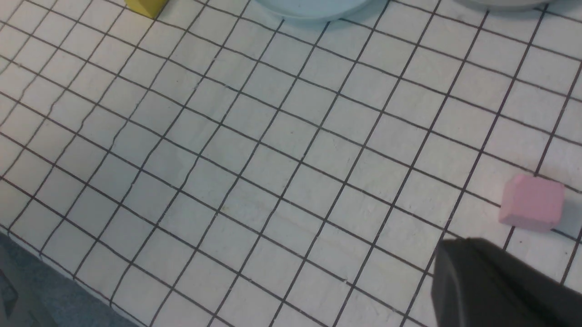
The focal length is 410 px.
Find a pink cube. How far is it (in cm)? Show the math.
Position in the image: (532, 202)
Opposite edges: (527, 228), (537, 177)
Size in the image = sqrt((537 - 527)**2 + (228 - 177)**2) = 52 px
Real size ~ 4.3 cm
Distance from the camera = focal length * real size / size in the image = 410 * 4.3 / 52 = 33.9 cm
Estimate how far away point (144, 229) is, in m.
0.41
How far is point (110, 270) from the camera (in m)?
0.40
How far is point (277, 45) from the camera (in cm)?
44.6
